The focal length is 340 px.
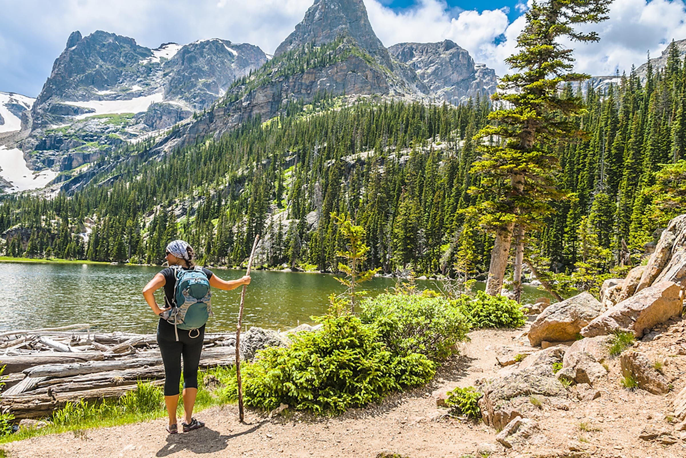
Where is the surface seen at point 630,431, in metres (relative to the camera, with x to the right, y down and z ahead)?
(2.88, 2.02, 3.41)

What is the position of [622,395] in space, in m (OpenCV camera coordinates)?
(3.39, 2.01, 4.12)

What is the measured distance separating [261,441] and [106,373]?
5.33 m

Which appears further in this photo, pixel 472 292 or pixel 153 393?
pixel 472 292

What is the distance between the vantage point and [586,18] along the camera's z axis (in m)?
13.8

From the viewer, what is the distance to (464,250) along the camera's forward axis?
40062 mm

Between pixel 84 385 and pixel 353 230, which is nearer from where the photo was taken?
pixel 84 385

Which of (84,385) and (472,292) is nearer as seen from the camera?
(84,385)

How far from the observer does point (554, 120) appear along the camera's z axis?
14.3 metres

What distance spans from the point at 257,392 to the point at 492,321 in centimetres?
934

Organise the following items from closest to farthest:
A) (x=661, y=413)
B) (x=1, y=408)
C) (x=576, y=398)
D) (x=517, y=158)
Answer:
(x=661, y=413), (x=576, y=398), (x=1, y=408), (x=517, y=158)

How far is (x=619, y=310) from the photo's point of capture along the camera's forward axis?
551 cm

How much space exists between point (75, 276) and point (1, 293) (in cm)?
2393

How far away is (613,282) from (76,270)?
294ft

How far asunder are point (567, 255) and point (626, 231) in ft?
37.4

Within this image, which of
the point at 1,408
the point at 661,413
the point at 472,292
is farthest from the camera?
the point at 472,292

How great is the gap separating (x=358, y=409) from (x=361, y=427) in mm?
596

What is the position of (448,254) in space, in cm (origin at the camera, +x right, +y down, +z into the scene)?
(2269, 551, 7344)

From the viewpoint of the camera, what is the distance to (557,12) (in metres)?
14.2

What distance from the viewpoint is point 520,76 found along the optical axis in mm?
14477

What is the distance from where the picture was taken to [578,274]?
3128 centimetres

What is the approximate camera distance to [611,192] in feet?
253

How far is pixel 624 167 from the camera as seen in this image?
249 feet
